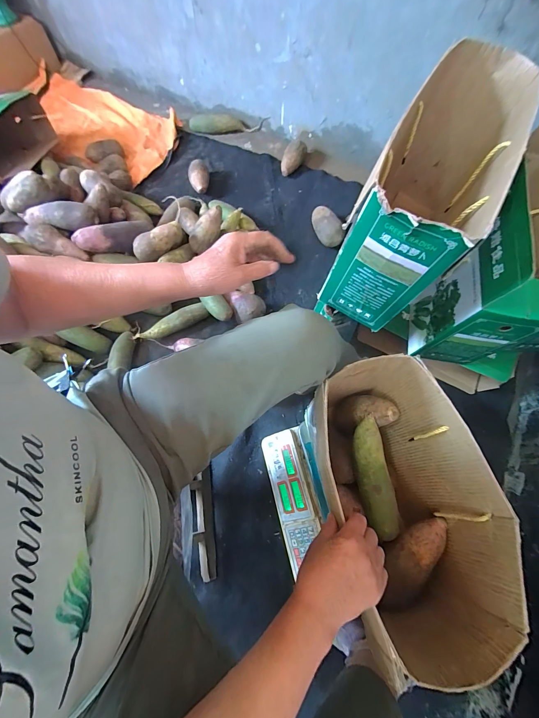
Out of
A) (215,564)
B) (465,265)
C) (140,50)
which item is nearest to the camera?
(465,265)

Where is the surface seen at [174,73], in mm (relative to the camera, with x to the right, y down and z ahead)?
(-365, -1102, 1121)

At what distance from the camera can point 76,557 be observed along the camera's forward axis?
213 millimetres

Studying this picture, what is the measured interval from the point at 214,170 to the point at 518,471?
1.324m

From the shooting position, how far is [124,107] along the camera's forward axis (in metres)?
1.136

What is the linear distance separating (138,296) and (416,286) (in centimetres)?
37.8

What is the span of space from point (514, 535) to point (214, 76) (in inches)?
59.29

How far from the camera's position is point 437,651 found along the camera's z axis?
350 millimetres

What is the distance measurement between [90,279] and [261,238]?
0.200 m

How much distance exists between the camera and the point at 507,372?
66.9 cm

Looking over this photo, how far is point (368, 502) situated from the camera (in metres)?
0.484

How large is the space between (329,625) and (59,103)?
1.762 m

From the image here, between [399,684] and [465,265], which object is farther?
[465,265]

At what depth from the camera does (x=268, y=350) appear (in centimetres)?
35.2

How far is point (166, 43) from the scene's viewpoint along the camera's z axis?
3.334ft

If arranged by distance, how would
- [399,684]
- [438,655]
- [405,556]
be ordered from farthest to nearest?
[405,556] > [438,655] > [399,684]

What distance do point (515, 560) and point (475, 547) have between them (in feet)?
0.217

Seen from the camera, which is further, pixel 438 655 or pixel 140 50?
pixel 140 50

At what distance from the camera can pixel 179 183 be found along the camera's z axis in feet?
3.544

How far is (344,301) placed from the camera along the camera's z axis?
540mm

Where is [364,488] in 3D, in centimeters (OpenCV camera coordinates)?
(16.2, 22.0, 49.4)

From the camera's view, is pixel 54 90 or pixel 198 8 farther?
pixel 54 90

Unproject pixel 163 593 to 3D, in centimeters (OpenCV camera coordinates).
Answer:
(-12.7, 28.1, 34.7)
